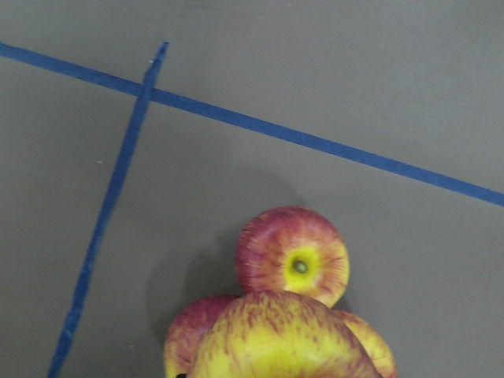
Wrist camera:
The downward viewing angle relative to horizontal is 85 deg.
